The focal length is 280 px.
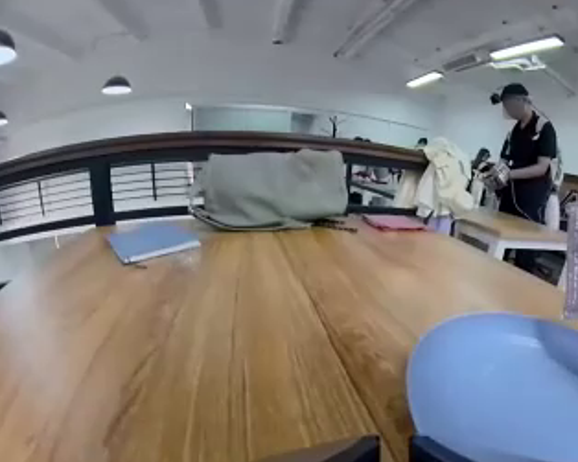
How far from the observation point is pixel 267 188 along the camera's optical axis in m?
0.676

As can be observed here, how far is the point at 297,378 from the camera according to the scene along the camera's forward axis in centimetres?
20.6

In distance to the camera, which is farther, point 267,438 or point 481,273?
point 481,273

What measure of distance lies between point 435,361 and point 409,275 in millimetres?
249

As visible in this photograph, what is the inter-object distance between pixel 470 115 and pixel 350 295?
19.211ft

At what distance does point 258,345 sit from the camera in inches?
9.99

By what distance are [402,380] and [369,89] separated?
20.890 ft

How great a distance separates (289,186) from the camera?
0.690m

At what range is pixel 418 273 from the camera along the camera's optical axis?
1.374 feet

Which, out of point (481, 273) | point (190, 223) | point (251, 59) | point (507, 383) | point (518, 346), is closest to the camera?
point (507, 383)

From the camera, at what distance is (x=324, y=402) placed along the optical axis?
6.97 inches

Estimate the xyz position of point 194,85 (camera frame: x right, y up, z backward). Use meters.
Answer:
(-1.904, 2.749, -5.500)

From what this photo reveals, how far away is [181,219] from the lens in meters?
0.787

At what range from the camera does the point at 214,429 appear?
6.42 inches

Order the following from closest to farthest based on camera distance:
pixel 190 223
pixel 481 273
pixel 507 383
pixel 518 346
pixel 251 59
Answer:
pixel 507 383
pixel 518 346
pixel 481 273
pixel 190 223
pixel 251 59

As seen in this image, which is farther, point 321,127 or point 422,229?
point 321,127

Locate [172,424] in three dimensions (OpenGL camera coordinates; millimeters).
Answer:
(-91, -123, -170)

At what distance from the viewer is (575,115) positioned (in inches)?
106.71

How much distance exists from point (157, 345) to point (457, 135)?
6.142 metres

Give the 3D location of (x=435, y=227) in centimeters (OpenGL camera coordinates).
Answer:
(56.8, 3.5, -100.9)

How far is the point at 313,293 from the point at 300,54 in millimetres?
6097

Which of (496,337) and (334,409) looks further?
(496,337)
